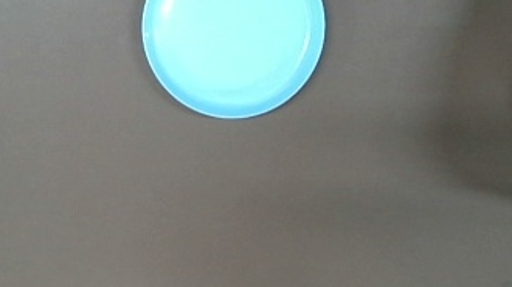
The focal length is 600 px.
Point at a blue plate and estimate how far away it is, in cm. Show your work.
Position in the image: (233, 17)
Edge pixels: (143, 27), (323, 27)
Apparent size = 323 - 143 = 180 px
Physical size ≈ 18.4 cm
Depth = focal length * physical size / apparent size = 600 * 18.4 / 180 = 61.3 cm
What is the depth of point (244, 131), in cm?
64.7
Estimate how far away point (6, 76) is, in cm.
64.9
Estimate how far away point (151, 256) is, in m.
0.67
